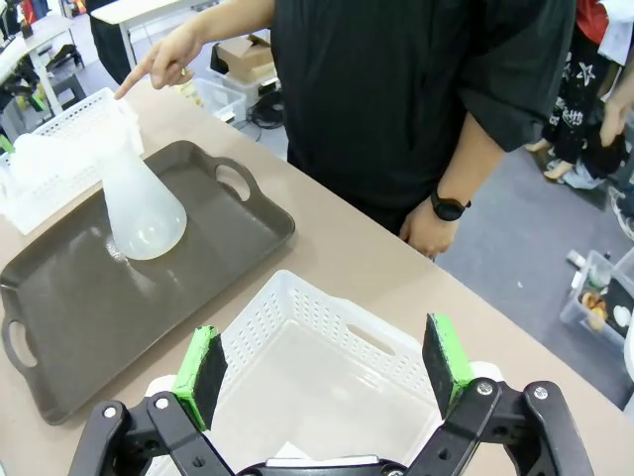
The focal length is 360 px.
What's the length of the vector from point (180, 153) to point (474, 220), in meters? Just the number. 1.50
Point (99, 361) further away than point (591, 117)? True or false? false
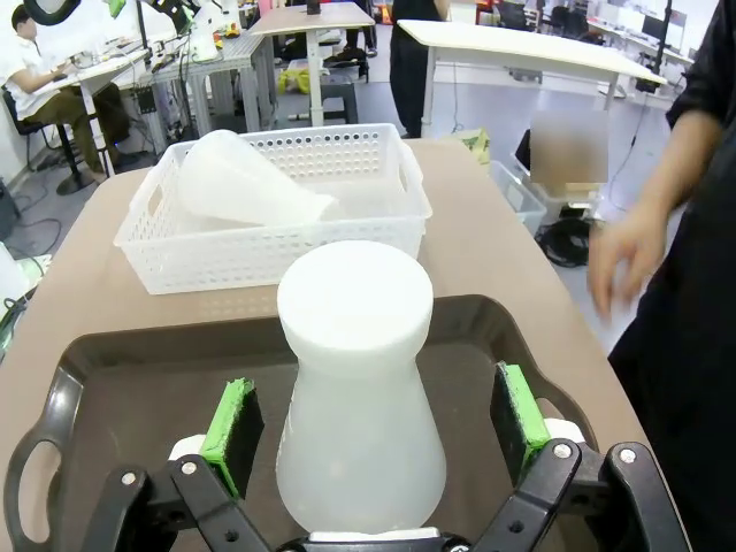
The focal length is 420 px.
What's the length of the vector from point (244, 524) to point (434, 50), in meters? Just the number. 1.48
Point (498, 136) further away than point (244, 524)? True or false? true
